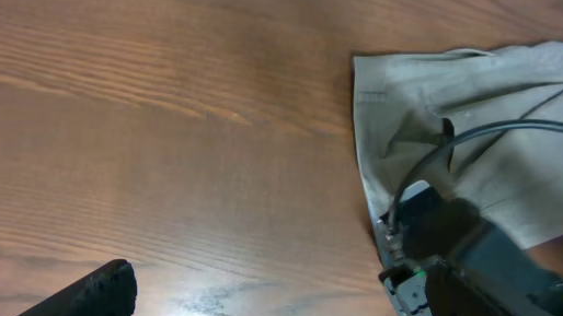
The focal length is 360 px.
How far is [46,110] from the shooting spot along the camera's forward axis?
42.1cm

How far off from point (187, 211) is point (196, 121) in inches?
4.29

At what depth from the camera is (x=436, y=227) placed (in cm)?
23.8

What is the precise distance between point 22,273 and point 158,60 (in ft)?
0.954

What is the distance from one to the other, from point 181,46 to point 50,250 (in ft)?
0.936

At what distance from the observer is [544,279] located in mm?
200

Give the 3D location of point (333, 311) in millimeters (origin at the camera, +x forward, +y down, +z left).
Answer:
(428, 184, -62)

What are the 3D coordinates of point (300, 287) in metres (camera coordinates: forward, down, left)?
(0.427, 0.154, -0.023)

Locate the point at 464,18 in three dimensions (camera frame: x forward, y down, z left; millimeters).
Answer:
(483, -194, -253)

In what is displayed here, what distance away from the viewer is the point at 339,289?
0.431 m

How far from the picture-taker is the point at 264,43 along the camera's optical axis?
45.4cm

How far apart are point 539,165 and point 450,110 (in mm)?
140

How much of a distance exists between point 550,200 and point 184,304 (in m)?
0.484

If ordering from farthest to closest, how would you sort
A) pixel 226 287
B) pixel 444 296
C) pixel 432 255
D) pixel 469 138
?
pixel 469 138 > pixel 226 287 > pixel 432 255 > pixel 444 296

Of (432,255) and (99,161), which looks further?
(99,161)

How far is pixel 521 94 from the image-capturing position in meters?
0.476

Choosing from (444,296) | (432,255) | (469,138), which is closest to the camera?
(444,296)

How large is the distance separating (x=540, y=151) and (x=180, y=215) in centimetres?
47.5

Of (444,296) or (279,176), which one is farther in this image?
(279,176)

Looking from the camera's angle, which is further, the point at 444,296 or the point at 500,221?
the point at 500,221

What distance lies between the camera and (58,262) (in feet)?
1.331

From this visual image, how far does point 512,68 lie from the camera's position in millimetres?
481

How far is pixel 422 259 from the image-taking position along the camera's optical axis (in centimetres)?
22.5
